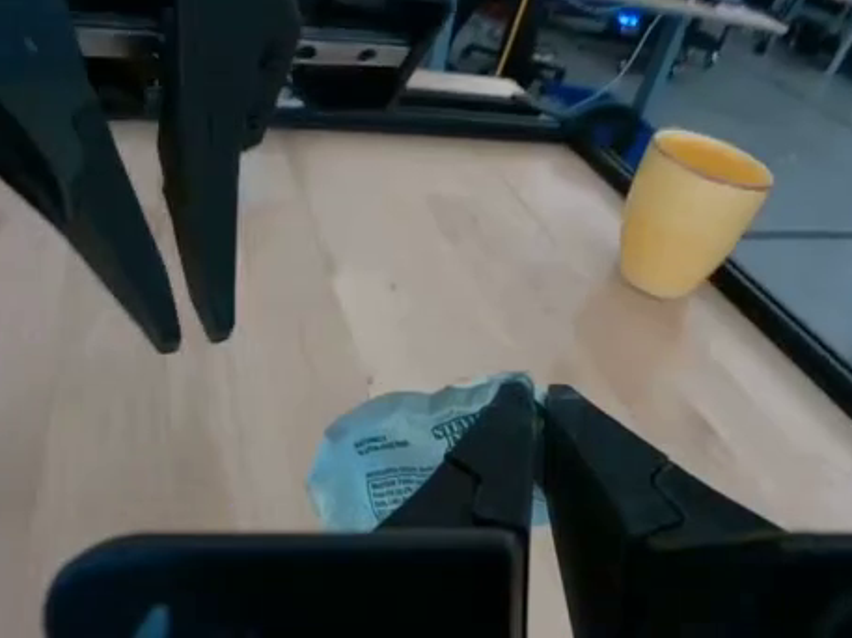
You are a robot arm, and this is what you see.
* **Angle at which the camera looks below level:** 38 degrees
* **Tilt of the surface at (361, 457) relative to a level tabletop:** 41 degrees
